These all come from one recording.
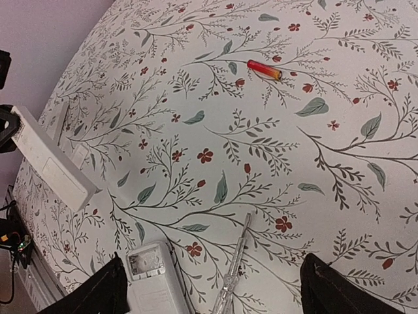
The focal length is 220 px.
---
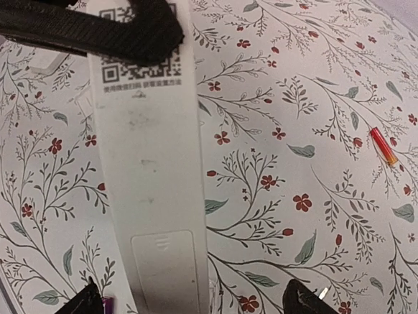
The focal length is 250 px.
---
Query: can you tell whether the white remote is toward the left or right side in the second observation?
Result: left
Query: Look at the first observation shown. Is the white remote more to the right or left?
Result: left
